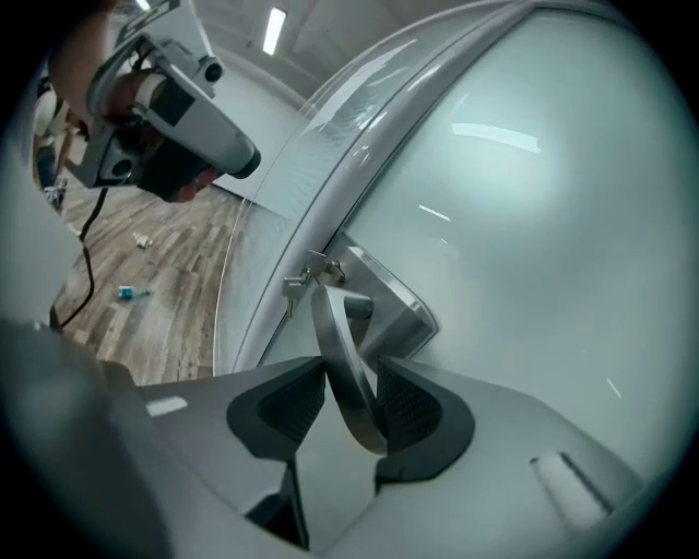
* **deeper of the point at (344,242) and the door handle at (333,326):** the point at (344,242)
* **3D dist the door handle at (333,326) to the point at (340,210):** 148 mm
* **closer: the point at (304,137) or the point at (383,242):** the point at (383,242)
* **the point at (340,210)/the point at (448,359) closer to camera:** the point at (448,359)
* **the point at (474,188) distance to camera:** 112 mm
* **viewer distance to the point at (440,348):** 106 mm
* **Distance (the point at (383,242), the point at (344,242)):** 48 mm
